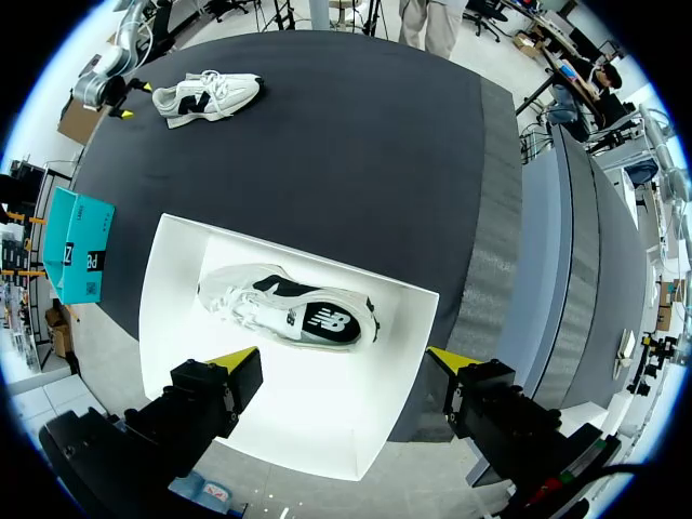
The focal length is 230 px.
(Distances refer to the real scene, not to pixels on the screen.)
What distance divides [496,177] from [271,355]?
0.58m

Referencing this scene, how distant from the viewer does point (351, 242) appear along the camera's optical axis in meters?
0.38

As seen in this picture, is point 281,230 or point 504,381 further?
point 281,230

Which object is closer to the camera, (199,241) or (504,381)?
(504,381)

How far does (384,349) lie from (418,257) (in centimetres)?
17.0

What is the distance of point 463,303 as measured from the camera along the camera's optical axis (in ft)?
1.25

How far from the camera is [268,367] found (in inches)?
14.43

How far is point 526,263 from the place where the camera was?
39.1 centimetres

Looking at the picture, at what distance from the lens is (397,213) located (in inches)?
15.15

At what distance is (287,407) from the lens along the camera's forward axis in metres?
0.36

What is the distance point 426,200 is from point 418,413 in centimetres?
41.5

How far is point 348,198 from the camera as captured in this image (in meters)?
0.39

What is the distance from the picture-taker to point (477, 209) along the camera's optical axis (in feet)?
1.27

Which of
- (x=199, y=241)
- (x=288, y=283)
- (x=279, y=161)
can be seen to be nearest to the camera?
(x=288, y=283)

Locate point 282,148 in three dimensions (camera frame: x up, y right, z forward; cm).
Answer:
(22.4, -11.7, 38.8)

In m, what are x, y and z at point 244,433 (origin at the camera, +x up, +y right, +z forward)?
(-0.280, -0.165, 0.278)

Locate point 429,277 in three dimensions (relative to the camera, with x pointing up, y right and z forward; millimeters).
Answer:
(-21, 150, 381)

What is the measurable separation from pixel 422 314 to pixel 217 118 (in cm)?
56.0

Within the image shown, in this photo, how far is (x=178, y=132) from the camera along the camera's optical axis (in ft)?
1.27

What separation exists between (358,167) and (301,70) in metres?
0.32

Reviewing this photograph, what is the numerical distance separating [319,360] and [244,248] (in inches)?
9.29

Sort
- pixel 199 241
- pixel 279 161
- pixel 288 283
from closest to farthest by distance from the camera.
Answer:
1. pixel 288 283
2. pixel 199 241
3. pixel 279 161

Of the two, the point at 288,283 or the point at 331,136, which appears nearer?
the point at 288,283
